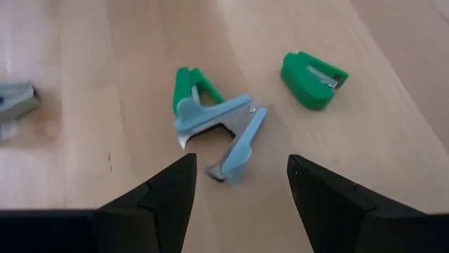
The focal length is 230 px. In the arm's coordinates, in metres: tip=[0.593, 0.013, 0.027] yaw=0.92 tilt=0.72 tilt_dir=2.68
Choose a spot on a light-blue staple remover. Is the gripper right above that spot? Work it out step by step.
Light-blue staple remover: at (240, 150)
Where the gripper would land: (249, 174)
Gap right in the picture ≈ -0.003 m
Gap up in the picture ≈ 0.011 m
Picture right, in the arm's axes = (cos(yaw), sin(yaw)) = (cos(0.92), sin(0.92)) = (0.606, 0.796)
Picture up, in the arm's axes = (-sin(yaw), cos(yaw)) = (-0.796, 0.606)
Move = gap right × picture right + gap up × picture up = -0.003 × (0.606, 0.796) + 0.011 × (-0.796, 0.606) = (-0.011, 0.004) m
New position = tip + move = (0.593, 0.013) + (-0.011, 0.004) = (0.582, 0.017) m
Length of the move = √((-0.011)² + 0.004²) = 0.012 m
Lined up (within 0.02 m)? 0.012 < 0.02, so yes
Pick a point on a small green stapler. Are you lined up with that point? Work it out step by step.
Small green stapler: at (312, 79)
Where the gripper would land: (249, 174)
Gap right in the picture ≈ 0.040 m
Gap up in the picture ≈ 0.053 m
Picture right, in the arm's axes = (cos(yaw), sin(yaw)) = (cos(0.92), sin(0.92)) = (0.606, 0.796)
Picture up, in the arm's axes = (-sin(yaw), cos(yaw)) = (-0.796, 0.606)
Move = gap right × picture right + gap up × picture up = 0.040 × (0.606, 0.796) + 0.053 × (-0.796, 0.606) = (-0.018, 0.064) m
New position = tip + move = (0.593, 0.013) + (-0.018, 0.064) = (0.575, 0.077) m
Length of the move = √((-0.018)² + 0.064²) = 0.066 m
Lined up (within 0.02 m)? 0.066 ≥ 0.02, so no
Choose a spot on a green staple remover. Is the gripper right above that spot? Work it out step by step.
Green staple remover: at (190, 87)
Where the gripper would land: (249, 174)
Gap right in the picture ≈ -0.036 m
Gap up in the picture ≈ 0.053 m
Picture right, in the arm's axes = (cos(yaw), sin(yaw)) = (cos(0.92), sin(0.92)) = (0.606, 0.796)
Picture up, in the arm's axes = (-sin(yaw), cos(yaw)) = (-0.796, 0.606)
Move = gap right × picture right + gap up × picture up = -0.036 × (0.606, 0.796) + 0.053 × (-0.796, 0.606) = (-0.064, 0.003) m
New position = tip + move = (0.593, 0.013) + (-0.064, 0.003) = (0.529, 0.016) m
Length of the move = √((-0.064)² + 0.003²) = 0.064 m
Lined up (within 0.02 m)? 0.064 ≥ 0.02, so no
